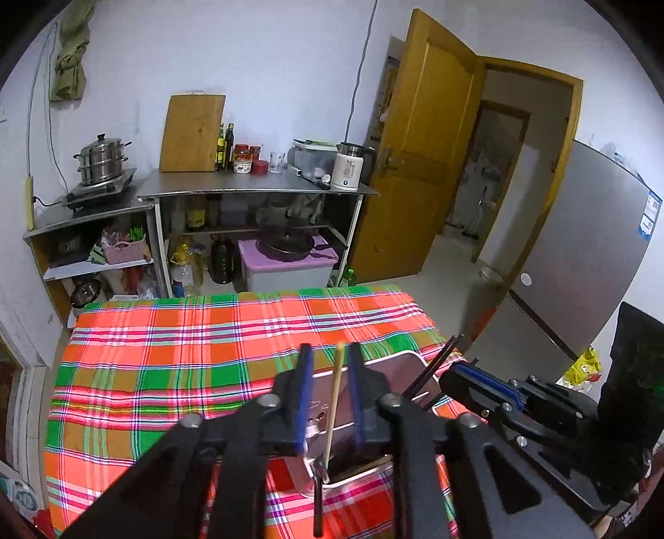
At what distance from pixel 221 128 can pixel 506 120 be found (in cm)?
326.0

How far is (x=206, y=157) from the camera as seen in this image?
1.124m

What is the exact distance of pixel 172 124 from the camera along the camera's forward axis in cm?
95.5

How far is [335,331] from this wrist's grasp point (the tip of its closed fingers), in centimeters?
33.6

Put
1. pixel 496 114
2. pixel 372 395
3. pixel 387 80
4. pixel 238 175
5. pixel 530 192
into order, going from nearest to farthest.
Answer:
pixel 372 395, pixel 238 175, pixel 387 80, pixel 530 192, pixel 496 114

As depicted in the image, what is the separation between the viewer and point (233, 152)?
3.977 feet

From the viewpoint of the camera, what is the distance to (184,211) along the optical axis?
1180mm

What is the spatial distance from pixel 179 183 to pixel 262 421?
119.2cm

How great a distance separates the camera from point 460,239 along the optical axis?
10.914 feet

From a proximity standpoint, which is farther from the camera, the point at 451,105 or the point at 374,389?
the point at 451,105

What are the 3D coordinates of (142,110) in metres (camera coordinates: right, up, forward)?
(-0.975, 0.915, 0.828)

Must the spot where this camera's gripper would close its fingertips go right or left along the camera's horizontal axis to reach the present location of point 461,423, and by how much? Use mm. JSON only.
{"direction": "right", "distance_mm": 42}

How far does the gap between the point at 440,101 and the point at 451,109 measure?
134mm

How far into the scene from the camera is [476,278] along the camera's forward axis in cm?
239.9

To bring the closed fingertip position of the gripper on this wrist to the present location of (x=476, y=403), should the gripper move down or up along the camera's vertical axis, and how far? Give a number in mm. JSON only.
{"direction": "down", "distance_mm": 34}

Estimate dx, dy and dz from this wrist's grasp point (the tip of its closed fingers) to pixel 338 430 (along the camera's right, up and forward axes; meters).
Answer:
(0.009, -0.094, 0.068)

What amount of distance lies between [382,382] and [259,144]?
1.520m

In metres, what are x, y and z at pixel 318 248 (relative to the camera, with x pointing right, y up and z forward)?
(-0.051, 0.201, 1.389)

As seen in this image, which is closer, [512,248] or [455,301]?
[455,301]

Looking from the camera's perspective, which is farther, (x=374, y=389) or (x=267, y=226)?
(x=267, y=226)

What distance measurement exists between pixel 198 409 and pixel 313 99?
5.222 feet

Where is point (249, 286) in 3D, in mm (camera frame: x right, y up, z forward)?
(-415, -7, 1301)

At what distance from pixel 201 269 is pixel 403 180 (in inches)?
54.20

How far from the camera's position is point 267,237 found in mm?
1382

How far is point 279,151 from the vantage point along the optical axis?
1.325 metres

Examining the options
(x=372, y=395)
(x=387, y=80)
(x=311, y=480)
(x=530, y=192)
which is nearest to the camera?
(x=372, y=395)

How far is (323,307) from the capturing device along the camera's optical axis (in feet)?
1.668
